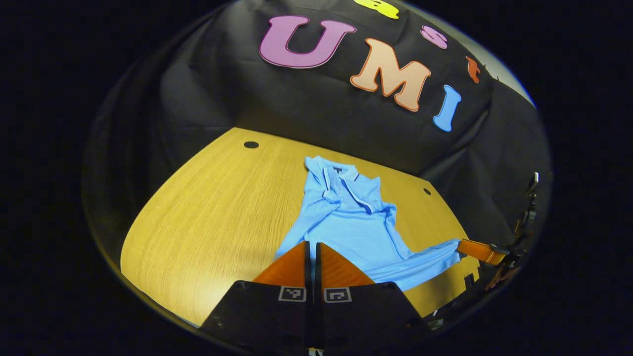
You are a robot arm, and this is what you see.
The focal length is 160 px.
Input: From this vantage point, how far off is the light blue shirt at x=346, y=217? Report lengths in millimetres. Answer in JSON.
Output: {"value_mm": 352}
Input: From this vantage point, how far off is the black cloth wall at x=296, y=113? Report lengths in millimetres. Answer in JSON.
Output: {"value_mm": 545}
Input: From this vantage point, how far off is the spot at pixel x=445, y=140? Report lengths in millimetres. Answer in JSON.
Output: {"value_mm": 589}
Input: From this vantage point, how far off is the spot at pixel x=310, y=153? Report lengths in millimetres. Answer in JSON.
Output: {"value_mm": 593}
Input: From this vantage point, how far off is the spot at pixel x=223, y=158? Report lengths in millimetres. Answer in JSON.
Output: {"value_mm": 410}
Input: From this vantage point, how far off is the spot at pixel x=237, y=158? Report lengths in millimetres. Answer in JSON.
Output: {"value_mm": 427}
